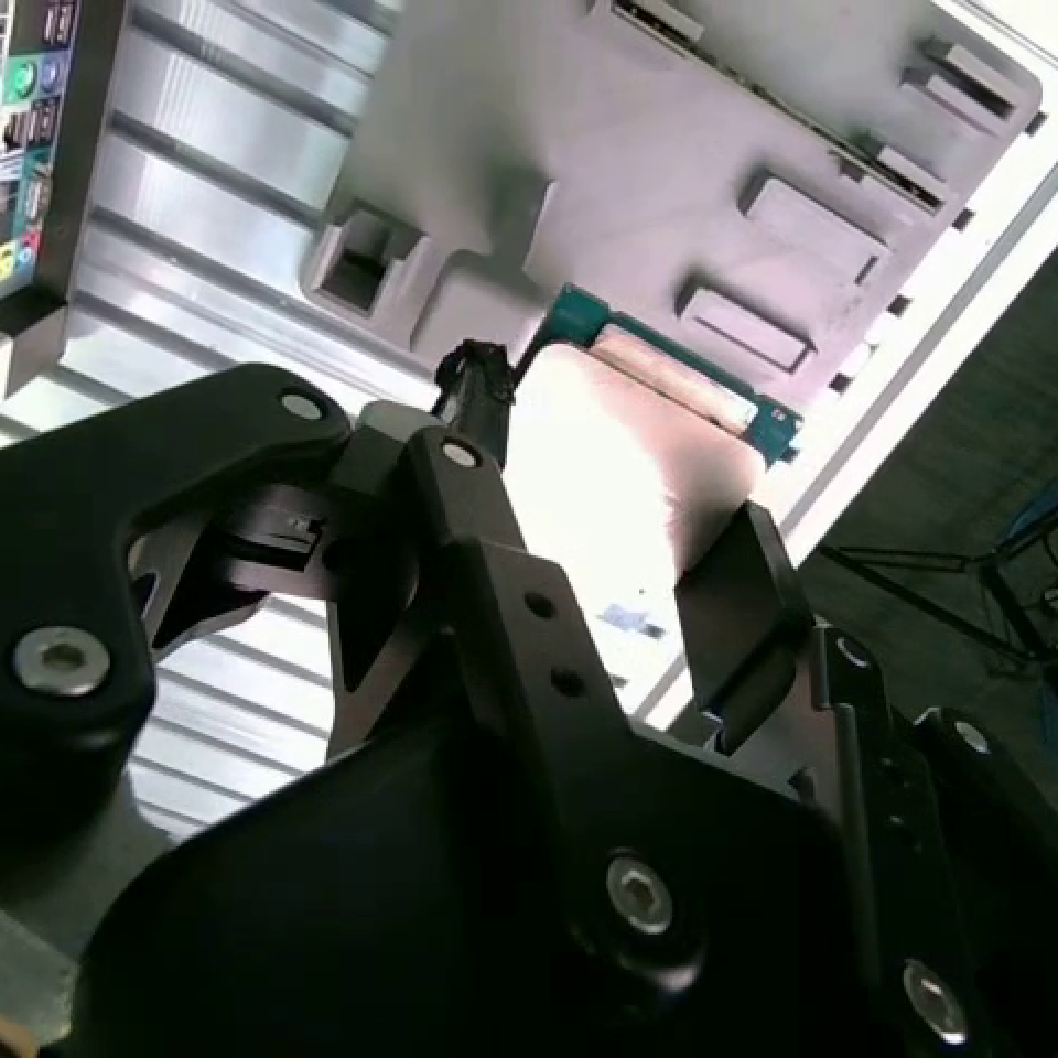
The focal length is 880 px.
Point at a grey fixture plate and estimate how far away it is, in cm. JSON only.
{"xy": [538, 148], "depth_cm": 33.1}
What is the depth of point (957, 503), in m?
1.363
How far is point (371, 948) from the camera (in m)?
0.061
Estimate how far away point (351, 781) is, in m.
0.072
